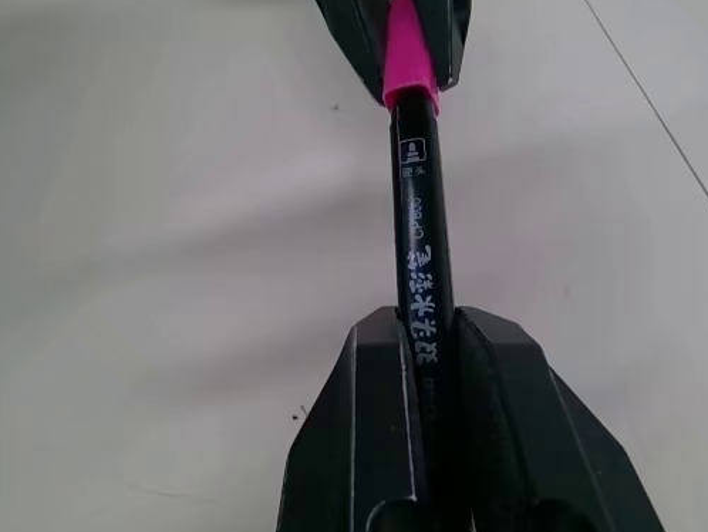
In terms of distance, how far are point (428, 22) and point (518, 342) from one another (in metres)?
0.08

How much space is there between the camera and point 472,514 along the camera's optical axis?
75 millimetres

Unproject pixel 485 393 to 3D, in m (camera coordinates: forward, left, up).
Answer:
(0.071, -0.017, -0.016)

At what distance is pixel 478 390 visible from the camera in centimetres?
7.4

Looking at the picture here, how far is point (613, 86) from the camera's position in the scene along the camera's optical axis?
291 mm

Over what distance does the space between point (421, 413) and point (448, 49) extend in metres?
0.08

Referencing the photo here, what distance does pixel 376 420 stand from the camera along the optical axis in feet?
0.21

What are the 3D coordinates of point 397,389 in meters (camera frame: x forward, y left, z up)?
(0.069, -0.005, -0.015)

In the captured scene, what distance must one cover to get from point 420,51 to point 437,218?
41 mm

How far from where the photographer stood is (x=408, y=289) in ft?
0.31

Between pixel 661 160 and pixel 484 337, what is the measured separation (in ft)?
0.82

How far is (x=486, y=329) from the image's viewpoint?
80mm

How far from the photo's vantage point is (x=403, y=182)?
0.343ft

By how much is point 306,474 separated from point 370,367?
0.02 meters

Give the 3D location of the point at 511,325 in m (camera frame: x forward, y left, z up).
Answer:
(0.083, -0.023, -0.009)

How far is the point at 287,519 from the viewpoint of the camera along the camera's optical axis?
0.06 metres

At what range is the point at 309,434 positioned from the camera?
2.60 inches
